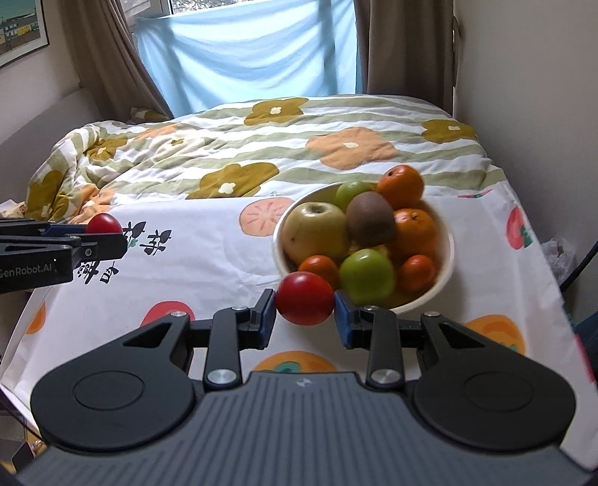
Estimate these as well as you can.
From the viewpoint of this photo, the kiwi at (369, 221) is 10.3 inches away.
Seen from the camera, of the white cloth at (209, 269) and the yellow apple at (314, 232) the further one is the white cloth.
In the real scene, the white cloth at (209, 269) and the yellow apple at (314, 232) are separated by 5.7 inches, point to point.
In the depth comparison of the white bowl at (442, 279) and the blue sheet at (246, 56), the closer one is the white bowl.
